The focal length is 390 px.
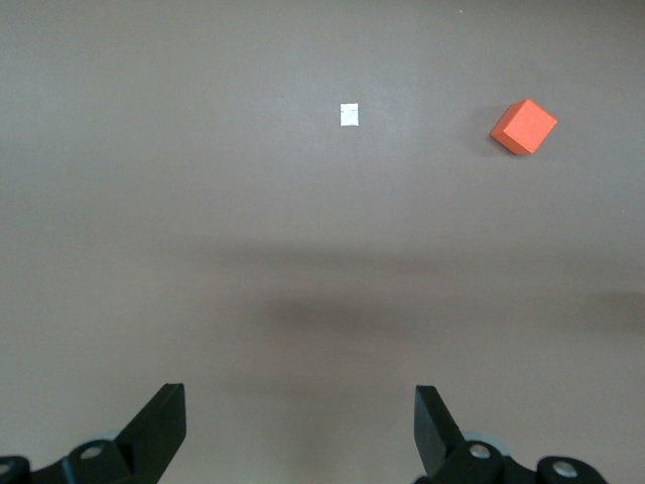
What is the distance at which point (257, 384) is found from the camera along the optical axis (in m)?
0.624

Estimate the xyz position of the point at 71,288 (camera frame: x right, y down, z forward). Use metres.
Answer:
(-0.396, 0.066, 0.603)

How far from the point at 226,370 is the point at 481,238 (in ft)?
1.445

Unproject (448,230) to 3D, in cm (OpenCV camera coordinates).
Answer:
(17.8, -2.3, 56.3)

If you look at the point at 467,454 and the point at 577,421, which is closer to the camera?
the point at 467,454

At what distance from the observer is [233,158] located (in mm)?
554

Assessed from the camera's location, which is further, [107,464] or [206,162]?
[206,162]

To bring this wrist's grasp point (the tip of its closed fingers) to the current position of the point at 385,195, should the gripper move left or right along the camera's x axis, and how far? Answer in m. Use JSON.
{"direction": "right", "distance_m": 0.095}

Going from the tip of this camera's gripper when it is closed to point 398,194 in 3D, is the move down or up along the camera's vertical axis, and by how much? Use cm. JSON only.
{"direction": "up", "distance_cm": 13.6}

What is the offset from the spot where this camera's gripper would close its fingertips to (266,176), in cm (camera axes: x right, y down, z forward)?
(-7.4, -16.1, 39.3)

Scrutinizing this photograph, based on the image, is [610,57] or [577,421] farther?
[577,421]

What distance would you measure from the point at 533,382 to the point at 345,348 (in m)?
0.299

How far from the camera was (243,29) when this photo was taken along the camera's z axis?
1.703ft

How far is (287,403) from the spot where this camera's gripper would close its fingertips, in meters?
0.505

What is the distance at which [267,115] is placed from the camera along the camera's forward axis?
54.0 cm

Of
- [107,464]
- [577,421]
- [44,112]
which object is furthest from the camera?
[577,421]

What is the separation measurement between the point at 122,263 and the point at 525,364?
63.8 centimetres

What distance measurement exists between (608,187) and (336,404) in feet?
1.687

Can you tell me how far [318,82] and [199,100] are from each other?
168 mm

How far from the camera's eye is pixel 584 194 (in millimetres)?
545

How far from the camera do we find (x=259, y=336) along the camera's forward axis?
607mm

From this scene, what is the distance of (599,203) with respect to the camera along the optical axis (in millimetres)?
547

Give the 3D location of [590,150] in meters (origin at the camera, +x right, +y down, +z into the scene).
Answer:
(0.364, -0.132, 0.533)

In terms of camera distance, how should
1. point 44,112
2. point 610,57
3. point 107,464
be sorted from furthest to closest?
point 44,112 > point 610,57 > point 107,464

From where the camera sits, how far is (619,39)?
505 millimetres

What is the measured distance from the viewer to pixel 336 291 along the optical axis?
587 mm

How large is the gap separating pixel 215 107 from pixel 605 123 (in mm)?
534
